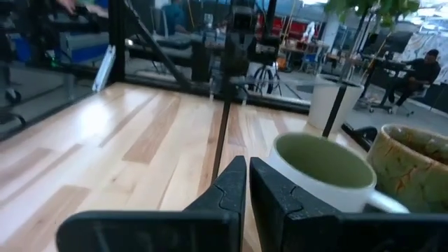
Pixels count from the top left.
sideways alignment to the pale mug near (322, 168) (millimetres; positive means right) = 93
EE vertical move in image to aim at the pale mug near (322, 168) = down
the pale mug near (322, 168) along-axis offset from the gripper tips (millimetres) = 120
